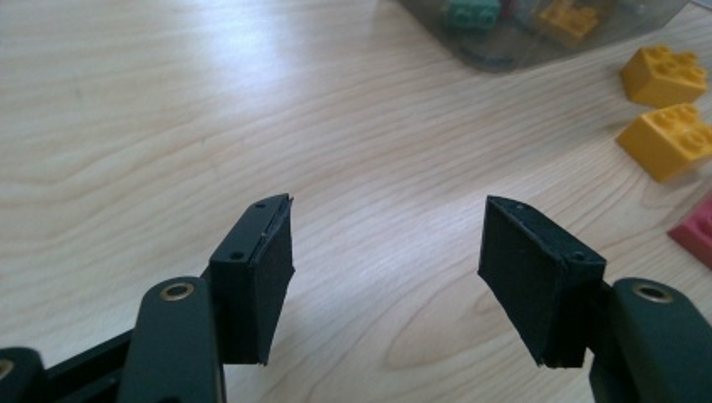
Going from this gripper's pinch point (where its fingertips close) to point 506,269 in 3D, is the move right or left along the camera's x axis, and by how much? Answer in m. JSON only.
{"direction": "right", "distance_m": 0.027}

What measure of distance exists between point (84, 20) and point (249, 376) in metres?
0.21

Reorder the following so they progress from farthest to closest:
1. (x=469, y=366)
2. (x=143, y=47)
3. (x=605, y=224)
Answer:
(x=143, y=47), (x=605, y=224), (x=469, y=366)

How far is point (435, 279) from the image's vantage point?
0.14 m

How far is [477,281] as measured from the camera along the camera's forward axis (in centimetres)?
14.1

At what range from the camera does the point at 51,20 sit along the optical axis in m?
0.19

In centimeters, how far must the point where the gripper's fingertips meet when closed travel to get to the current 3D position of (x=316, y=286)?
3.8

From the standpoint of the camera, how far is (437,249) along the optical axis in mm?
147

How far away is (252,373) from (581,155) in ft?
0.61

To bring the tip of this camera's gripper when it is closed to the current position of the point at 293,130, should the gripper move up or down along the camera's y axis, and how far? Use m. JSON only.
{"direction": "up", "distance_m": 0.041}

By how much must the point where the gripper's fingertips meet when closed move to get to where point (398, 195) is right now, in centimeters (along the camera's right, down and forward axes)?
(0.9, -1.0, 4.5)

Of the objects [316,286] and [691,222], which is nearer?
[316,286]

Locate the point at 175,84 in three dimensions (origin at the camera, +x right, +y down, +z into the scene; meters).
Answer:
(-0.089, -0.058, 0.178)

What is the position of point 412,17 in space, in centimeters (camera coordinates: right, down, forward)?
(3.7, -12.2, 24.0)

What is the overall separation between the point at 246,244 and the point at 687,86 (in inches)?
10.15

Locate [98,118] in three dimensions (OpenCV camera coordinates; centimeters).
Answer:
(-11.5, -3.7, 16.1)

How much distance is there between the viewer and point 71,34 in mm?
189

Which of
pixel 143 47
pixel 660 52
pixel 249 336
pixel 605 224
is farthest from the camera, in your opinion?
pixel 660 52

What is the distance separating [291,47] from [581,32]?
0.582 feet

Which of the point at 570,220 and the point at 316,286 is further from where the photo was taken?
the point at 570,220

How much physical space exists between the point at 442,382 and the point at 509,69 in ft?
0.60

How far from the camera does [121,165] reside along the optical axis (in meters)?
0.15

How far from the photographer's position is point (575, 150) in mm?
190

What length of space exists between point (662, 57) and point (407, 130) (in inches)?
6.59

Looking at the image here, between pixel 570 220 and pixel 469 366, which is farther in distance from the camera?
pixel 570 220

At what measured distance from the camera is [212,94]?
17.7cm

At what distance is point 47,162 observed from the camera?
14.5 cm
